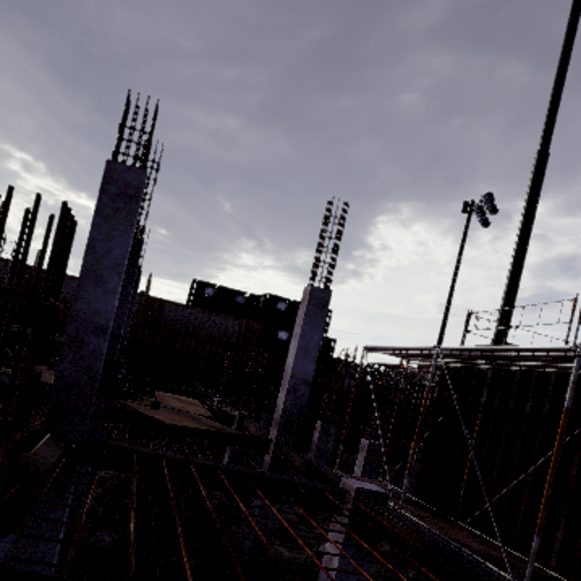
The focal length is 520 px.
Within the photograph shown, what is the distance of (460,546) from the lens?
32.0 ft

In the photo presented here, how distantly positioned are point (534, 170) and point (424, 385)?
58.5ft

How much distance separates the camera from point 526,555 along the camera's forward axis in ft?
34.6

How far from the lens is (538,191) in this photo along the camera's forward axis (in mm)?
15280

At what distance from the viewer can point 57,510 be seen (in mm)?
6889

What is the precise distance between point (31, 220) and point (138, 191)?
523 cm

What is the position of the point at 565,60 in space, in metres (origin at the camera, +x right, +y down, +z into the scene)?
(7.10, -5.89, 15.98)

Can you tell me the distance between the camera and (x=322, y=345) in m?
42.3

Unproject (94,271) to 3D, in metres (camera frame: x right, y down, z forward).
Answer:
(-2.94, -0.26, 7.47)

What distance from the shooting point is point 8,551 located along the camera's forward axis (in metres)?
2.82

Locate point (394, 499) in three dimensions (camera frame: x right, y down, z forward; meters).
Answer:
(2.64, 5.54, 13.39)

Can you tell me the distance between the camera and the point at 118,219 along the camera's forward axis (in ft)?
25.2

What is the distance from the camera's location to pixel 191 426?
1163 cm

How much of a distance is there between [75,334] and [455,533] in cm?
902

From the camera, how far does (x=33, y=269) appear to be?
36.5m
